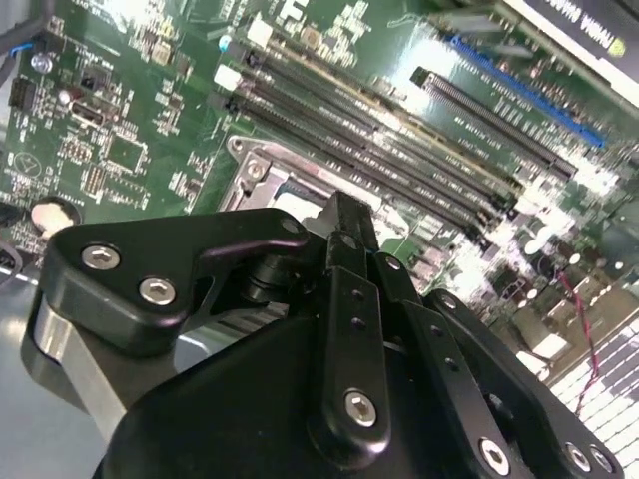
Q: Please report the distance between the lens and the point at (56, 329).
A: 7.1 centimetres
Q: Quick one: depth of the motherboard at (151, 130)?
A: 18.6 centimetres
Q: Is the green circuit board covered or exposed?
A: Exposed
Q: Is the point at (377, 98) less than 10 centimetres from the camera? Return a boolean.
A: false
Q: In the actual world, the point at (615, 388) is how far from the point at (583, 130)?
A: 15.4 centimetres
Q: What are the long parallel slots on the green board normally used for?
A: Holding memory (RAM) modules
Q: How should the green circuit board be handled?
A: Hold it gently by its edges and avoid touching the components or contacts.
